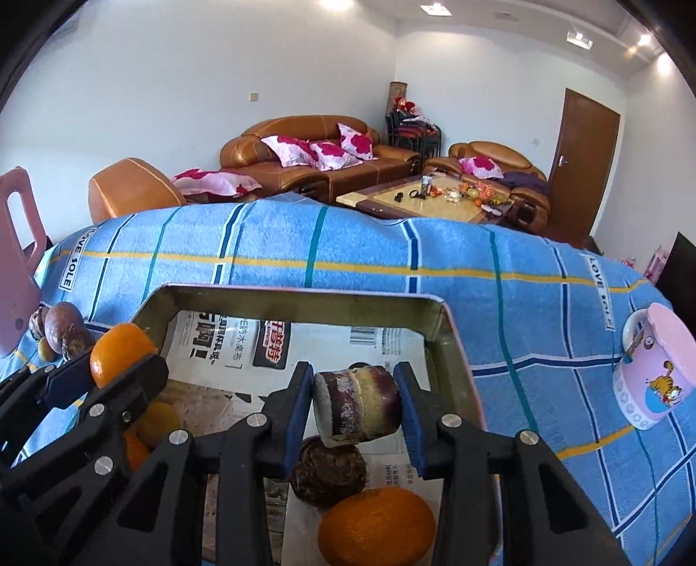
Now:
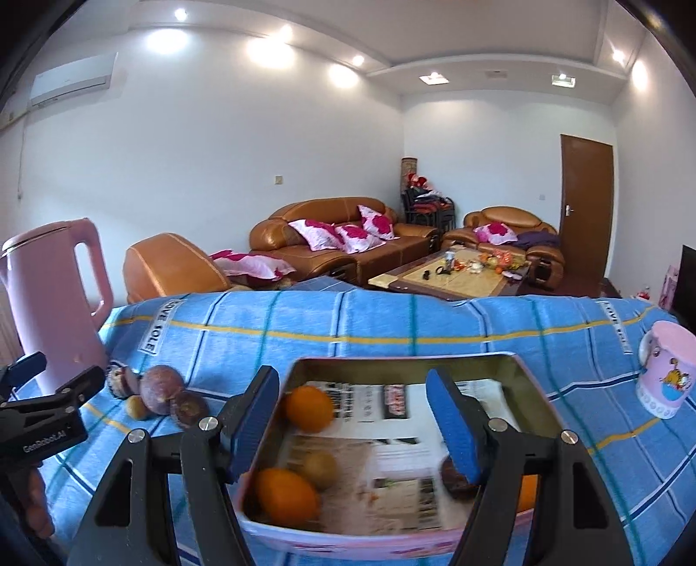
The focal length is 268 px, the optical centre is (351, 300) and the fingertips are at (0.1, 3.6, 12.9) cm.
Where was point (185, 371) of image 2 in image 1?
[88, 304]
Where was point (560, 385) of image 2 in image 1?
[513, 353]
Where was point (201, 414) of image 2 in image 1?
[84, 351]
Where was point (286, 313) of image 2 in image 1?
[177, 231]
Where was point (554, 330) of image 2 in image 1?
[517, 276]
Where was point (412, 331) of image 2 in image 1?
[311, 251]
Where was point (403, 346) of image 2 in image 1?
[297, 271]
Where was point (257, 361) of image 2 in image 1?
[145, 288]
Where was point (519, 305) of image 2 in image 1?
[471, 234]
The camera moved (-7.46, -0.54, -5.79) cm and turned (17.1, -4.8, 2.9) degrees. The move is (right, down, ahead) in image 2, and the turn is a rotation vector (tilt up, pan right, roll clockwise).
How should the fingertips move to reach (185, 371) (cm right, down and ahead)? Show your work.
In image 1: (88, 304)
Lens distortion: too large to triangulate
Depth: about 24.8 cm
Right of the camera: about -18.4 cm
Down from the camera: about 7.9 cm
Offset = (right, down, depth) - fingertips = (-18.4, 7.9, 24.8) - (0.1, 3.6, 12.9) = (-18.5, 4.3, 11.9) cm
If I closed now, would that point be between the fingertips? no
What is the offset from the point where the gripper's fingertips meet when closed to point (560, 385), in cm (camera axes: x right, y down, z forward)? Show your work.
In image 1: (513, 353)
Lens distortion: too large to triangulate
Depth: about 20.3 cm
Right of the camera: about 21.6 cm
Down from the camera: about 8.8 cm
Offset = (right, down, depth) - fingertips = (21.6, 8.8, 20.3) - (0.1, 3.6, 12.9) = (21.5, 5.2, 7.4) cm
If I closed now, would that point be between the fingertips? no
